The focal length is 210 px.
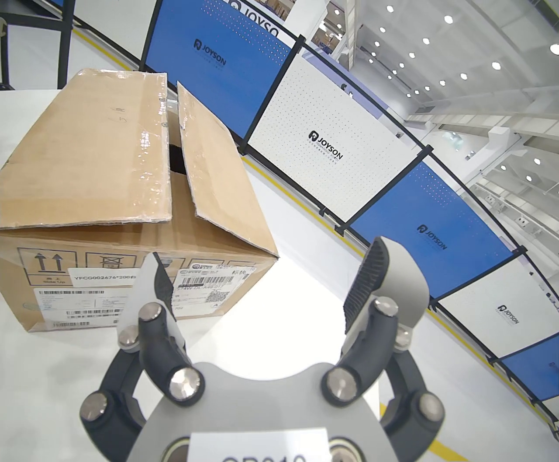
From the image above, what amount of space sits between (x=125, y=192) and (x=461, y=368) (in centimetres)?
280.3

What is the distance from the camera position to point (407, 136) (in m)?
1.873

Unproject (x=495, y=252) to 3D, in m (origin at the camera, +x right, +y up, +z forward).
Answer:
(2.242, -0.230, 2.022)

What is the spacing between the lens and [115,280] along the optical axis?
183 mm

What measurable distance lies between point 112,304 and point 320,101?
7.466 feet

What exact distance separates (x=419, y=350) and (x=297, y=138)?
87.36 inches

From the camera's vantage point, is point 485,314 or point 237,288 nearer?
point 237,288

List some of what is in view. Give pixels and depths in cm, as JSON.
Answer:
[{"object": "box", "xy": [87, 166], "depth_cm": 15.5}]

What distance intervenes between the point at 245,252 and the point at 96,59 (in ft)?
9.572

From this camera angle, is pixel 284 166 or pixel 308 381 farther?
pixel 284 166

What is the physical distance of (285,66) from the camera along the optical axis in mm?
1901

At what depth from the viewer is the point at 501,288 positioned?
2.145 meters

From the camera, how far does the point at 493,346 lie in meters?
2.469

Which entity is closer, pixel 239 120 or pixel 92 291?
pixel 92 291

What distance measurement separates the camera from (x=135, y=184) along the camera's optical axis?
161 mm

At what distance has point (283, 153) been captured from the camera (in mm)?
2350

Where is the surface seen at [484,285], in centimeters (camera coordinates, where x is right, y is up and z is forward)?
(231.0, -61.2, 220.8)

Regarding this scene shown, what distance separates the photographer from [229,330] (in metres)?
0.319
